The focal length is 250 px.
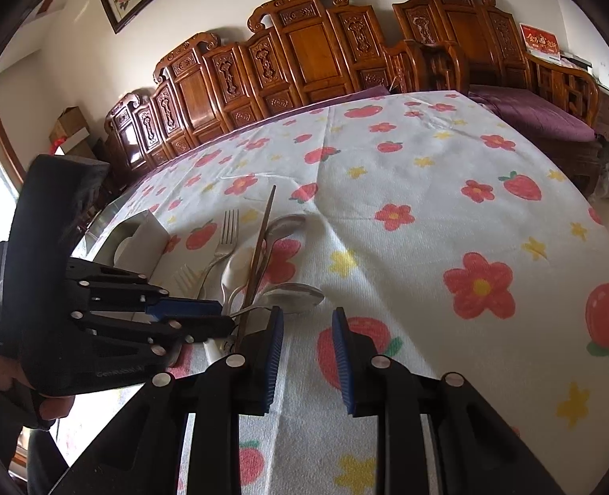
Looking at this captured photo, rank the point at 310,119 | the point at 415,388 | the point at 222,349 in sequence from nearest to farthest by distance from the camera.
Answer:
the point at 415,388
the point at 222,349
the point at 310,119

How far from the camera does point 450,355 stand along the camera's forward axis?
113 millimetres

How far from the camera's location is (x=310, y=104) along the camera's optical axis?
1062 millimetres

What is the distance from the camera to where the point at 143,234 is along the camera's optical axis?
273 millimetres

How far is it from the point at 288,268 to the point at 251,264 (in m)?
0.033

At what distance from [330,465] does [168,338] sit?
11.4 cm

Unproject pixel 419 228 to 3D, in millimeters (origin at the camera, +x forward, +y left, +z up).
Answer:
(185, -95, 16)

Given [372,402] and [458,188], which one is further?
[458,188]

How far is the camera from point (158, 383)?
6.1 centimetres

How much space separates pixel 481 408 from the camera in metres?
0.047

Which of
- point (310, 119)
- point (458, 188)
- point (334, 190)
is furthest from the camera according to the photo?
point (310, 119)

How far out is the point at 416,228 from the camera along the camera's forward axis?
0.187 meters

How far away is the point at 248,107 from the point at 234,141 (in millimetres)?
740

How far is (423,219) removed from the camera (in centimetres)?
19.1

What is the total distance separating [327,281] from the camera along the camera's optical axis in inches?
7.16

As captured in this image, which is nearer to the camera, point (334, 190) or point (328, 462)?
point (328, 462)

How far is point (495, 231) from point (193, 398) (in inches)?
8.74

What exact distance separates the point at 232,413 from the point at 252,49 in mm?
1397

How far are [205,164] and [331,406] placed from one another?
556mm

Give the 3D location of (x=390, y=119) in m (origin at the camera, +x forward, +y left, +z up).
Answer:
(0.362, -0.146, 0.220)

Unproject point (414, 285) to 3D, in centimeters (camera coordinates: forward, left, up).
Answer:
(15.4, -7.5, -2.5)

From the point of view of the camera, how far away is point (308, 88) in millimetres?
1013

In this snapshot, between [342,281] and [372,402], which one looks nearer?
[372,402]
